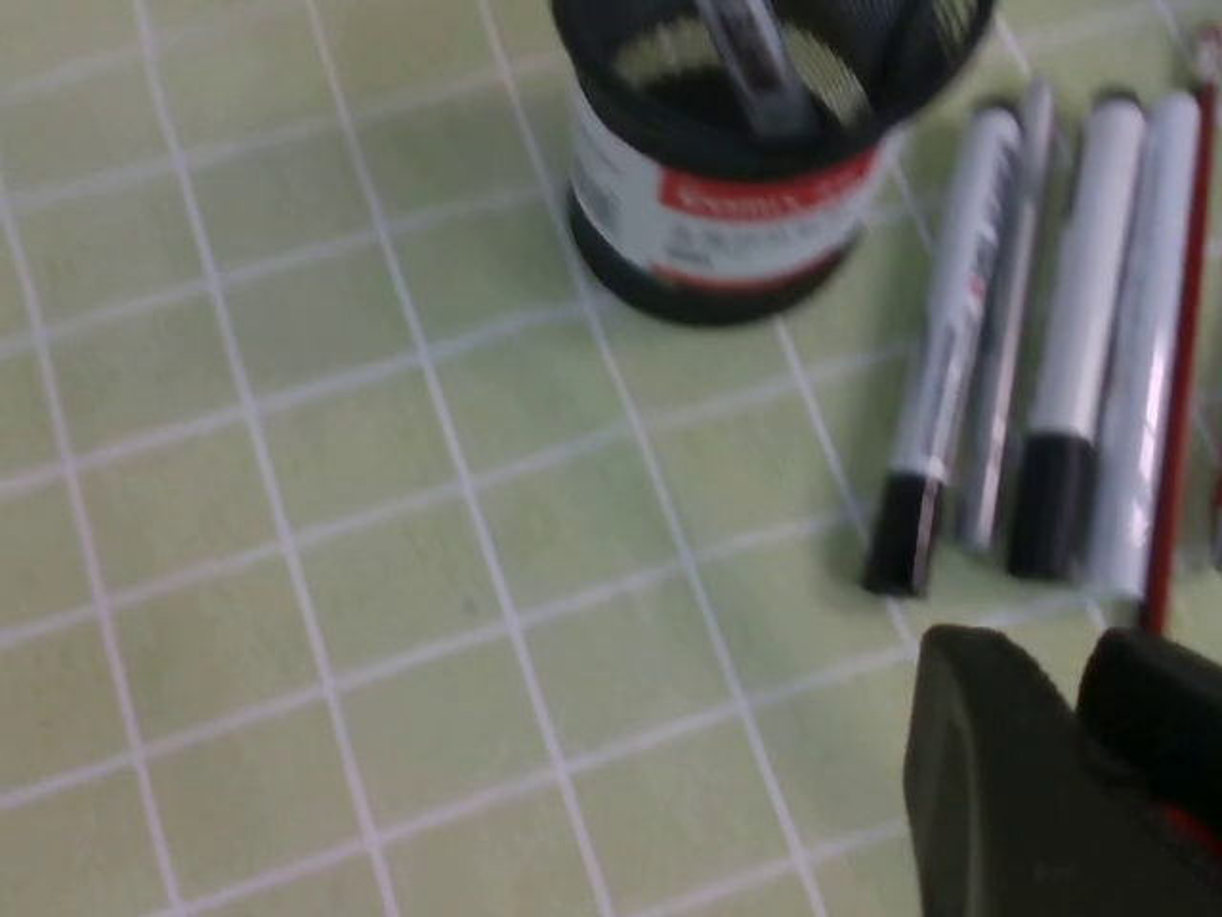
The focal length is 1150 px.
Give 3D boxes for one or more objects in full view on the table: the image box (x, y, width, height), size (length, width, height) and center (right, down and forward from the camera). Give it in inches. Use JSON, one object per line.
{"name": "white marker", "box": [1086, 92, 115, 508], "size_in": [5.6, 0.6, 0.7], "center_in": [5.4, -1.2, 12.0]}

